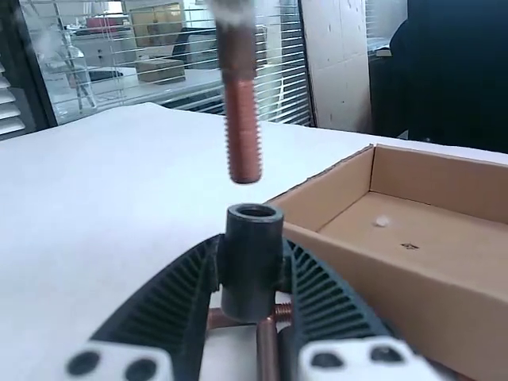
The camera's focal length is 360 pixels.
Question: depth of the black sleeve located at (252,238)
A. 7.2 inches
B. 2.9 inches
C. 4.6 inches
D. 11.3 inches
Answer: C

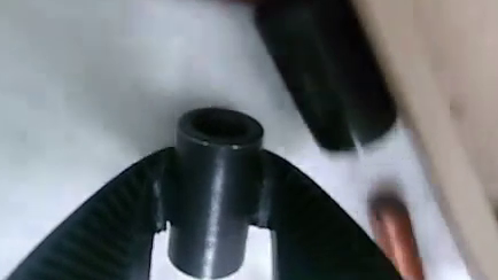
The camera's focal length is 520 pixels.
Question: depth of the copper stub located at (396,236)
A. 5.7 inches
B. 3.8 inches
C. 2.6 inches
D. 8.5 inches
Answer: A

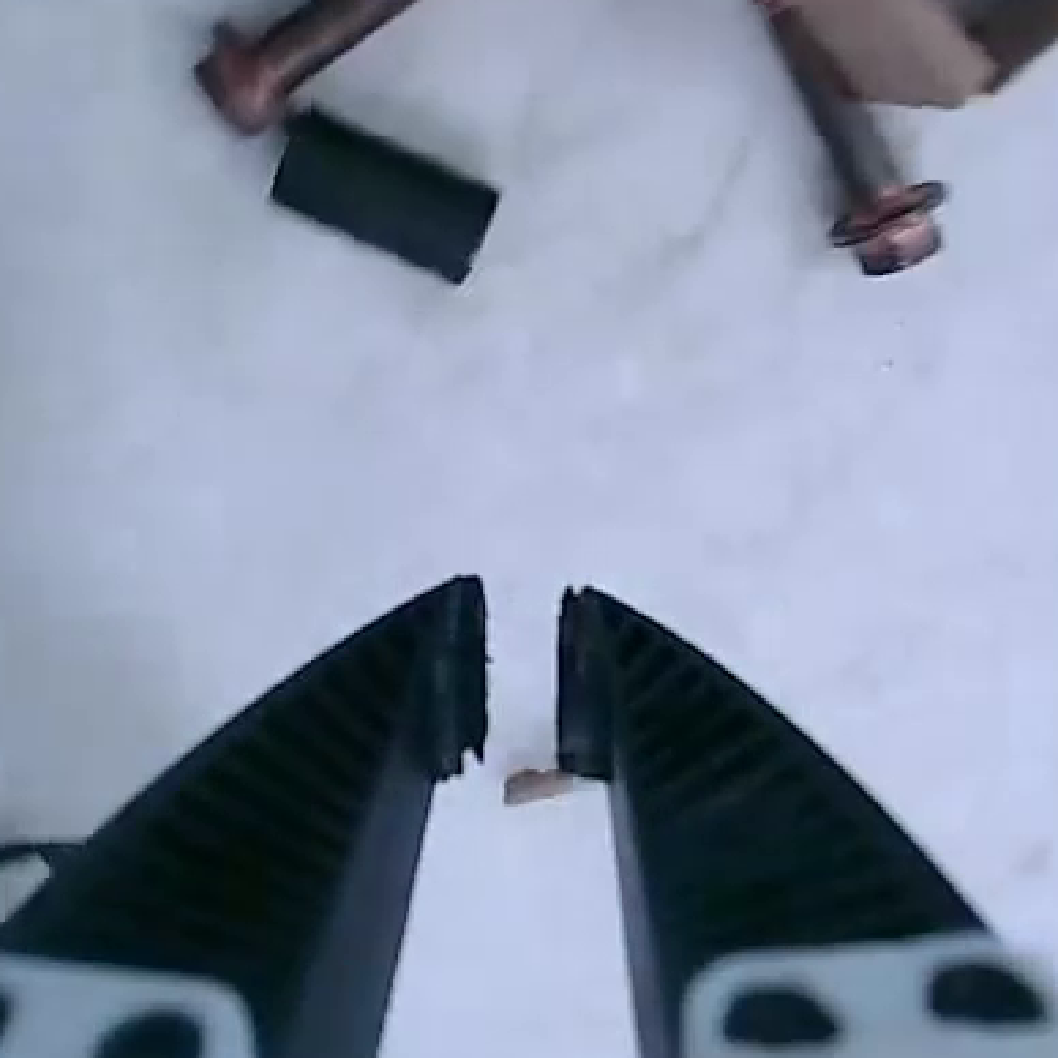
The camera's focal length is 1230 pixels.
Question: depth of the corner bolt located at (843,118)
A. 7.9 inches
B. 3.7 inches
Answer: A

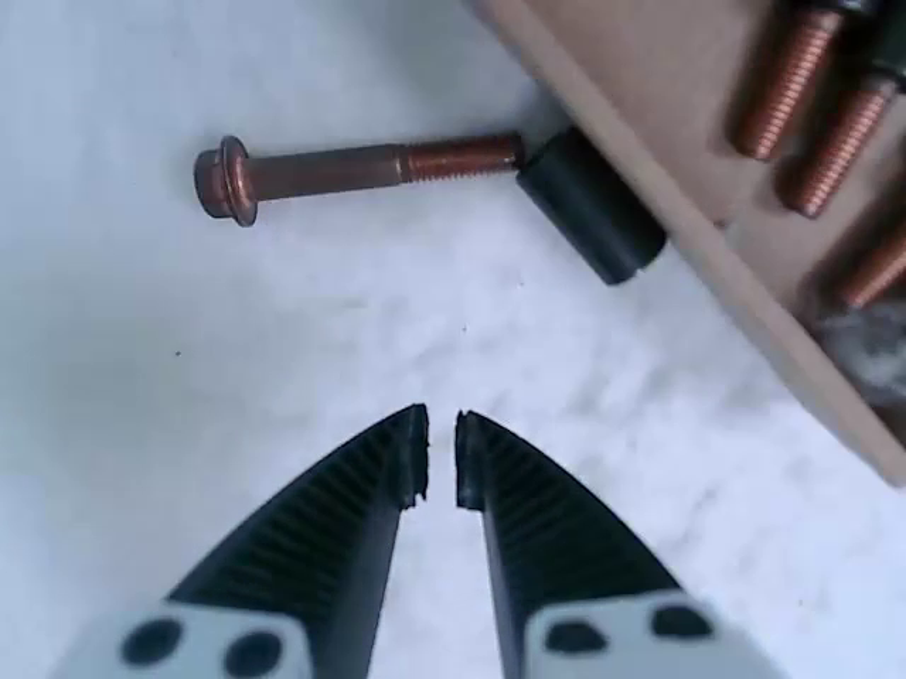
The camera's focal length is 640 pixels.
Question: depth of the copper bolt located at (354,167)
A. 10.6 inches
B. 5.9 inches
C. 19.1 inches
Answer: B

